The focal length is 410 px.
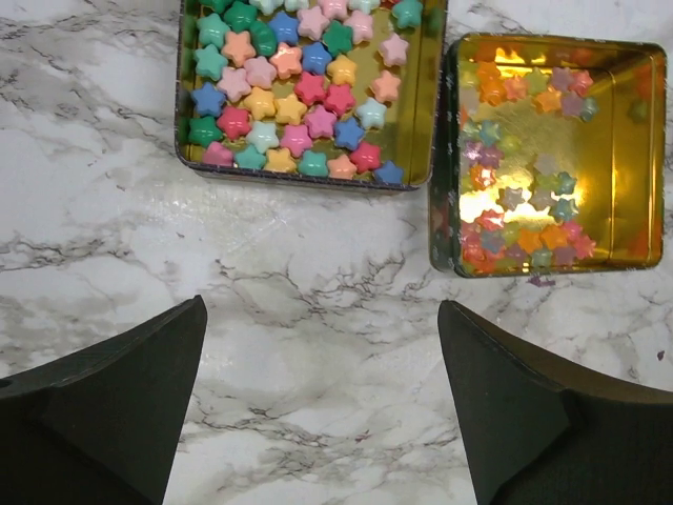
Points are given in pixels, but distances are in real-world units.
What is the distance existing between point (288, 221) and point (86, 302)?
16.0 cm

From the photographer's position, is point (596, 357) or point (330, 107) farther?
point (596, 357)

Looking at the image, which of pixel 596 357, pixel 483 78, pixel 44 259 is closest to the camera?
pixel 44 259

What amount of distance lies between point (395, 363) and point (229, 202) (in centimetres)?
18.5

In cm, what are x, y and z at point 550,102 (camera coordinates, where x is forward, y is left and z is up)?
(33.9, -17.5, 12.9)

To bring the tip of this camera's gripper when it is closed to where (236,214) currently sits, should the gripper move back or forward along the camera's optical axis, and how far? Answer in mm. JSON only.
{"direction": "forward", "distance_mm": 164}

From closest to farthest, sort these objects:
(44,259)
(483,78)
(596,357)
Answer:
(44,259), (483,78), (596,357)

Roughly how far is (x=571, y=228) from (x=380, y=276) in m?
0.170

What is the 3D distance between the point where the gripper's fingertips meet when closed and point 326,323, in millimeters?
183

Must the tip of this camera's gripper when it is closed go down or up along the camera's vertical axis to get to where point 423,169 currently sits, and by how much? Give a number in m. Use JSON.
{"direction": "up", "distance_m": 0.081}

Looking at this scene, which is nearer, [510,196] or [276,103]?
[276,103]

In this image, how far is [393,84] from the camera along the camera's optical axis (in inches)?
12.09

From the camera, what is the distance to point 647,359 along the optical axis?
0.381m

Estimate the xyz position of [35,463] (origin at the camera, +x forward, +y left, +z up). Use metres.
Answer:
(0.066, 0.049, -0.033)

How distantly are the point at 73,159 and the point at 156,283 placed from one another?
10.6cm

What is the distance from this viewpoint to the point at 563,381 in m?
0.076

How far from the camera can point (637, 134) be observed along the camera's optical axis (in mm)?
326

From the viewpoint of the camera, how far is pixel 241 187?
0.313 meters

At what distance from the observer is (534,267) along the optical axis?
1.032 feet

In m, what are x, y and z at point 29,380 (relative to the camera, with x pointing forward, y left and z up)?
(0.077, 0.059, -0.023)

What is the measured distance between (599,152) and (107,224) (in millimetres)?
403

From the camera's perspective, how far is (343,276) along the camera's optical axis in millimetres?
329

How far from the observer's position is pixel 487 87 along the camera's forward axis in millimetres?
330

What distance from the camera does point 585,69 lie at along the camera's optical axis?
13.54 inches

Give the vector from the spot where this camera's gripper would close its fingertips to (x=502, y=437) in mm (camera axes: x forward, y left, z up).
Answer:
(-57, -43, -22)

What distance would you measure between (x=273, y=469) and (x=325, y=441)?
4.7 centimetres

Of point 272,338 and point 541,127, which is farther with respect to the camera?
point 541,127
